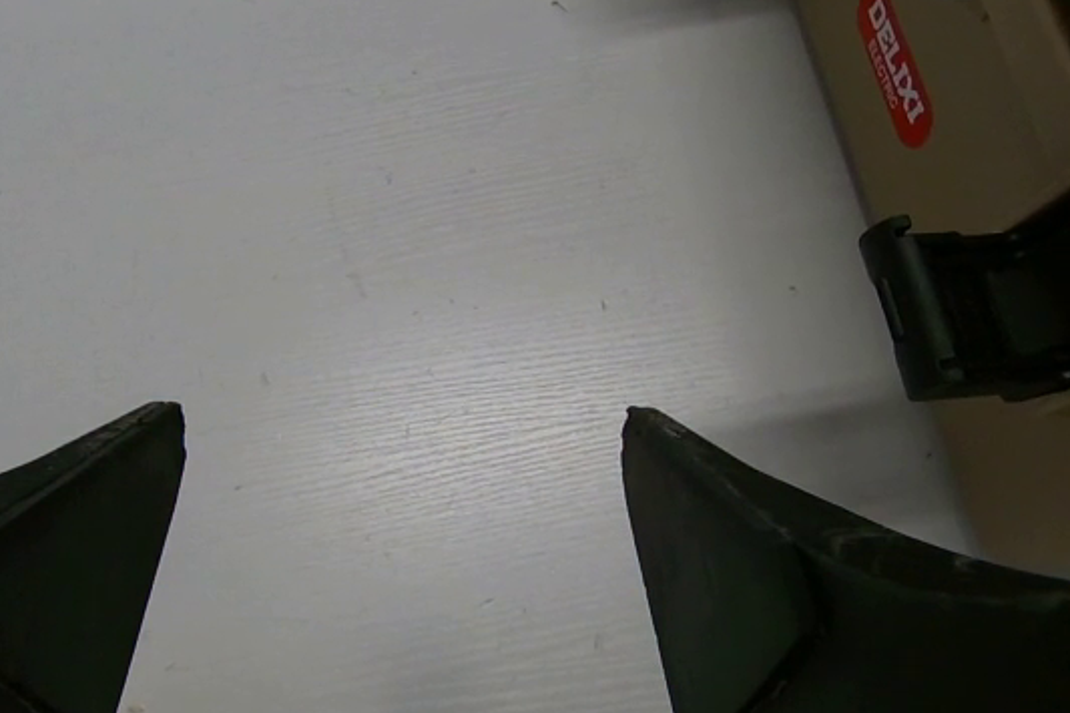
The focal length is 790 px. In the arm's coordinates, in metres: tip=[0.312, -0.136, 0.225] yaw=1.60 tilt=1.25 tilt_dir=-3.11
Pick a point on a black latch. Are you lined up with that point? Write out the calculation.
Black latch: at (984, 312)
Going straight down, the gripper lands at: (430, 544)
Offset right in the picture ~ 0.162 m
Offset up in the picture ~ 0.047 m
Picture right, in the arm's axes = (cos(yaw), sin(yaw)) = (cos(1.60), sin(1.60)) = (-0.029, 1.000)
Picture up, in the arm's axes = (-sin(yaw), cos(yaw)) = (-1.000, -0.029)
Move = offset right * picture right + offset up * picture up = 0.162 * (-0.029, 1.000) + 0.047 * (-1.000, -0.029) = (-0.052, 0.161) m
New position = tip + move = (0.312, -0.136) + (-0.052, 0.161) = (0.260, 0.025) m
Distance to move = sqrt((-0.052)**2 + 0.161**2) = 0.169 m
Lined up (within 0.02 m)? 0.169 >= 0.02, so no
